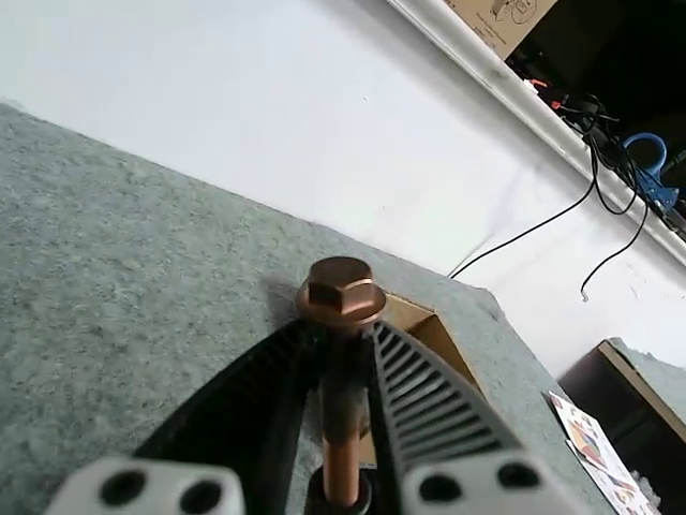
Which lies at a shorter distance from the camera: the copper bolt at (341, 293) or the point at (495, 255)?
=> The copper bolt at (341, 293) is nearer.
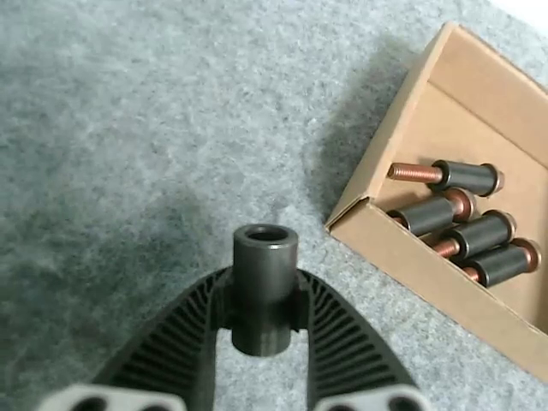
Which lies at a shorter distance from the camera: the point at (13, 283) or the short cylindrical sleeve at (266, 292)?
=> The short cylindrical sleeve at (266, 292) is nearer.
